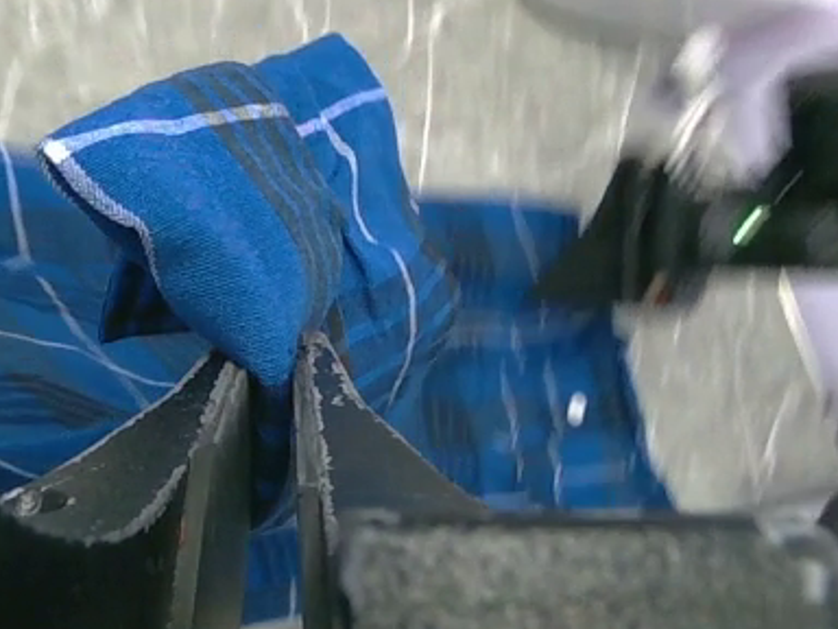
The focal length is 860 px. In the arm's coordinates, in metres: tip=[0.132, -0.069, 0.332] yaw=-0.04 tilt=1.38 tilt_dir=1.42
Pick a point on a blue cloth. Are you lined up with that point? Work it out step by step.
Blue cloth: pixel (230, 204)
Spot straight below the gripper: (277, 345)
Offset right in the picture ≈ -0.015 m
Offset up in the picture ≈ 0.018 m
Picture right, in the arm's axes = (cos(yaw), sin(yaw)) = (cos(-0.04), sin(-0.04)) = (0.999, -0.040)
Picture up, in the arm's axes = (-sin(yaw), cos(yaw)) = (0.040, 0.999)
Move = offset right × picture right + offset up × picture up = -0.015 × (0.999, -0.040) + 0.018 × (0.040, 0.999) = (-0.014, 0.019) m
Goal = tip + move = (0.132, -0.069) + (-0.014, 0.019) = (0.118, -0.050) m
Distance to move = √((-0.014)² + 0.019²) = 0.024 m
Lined up (within 0.02 m)? 0.024 ≥ 0.02, so no
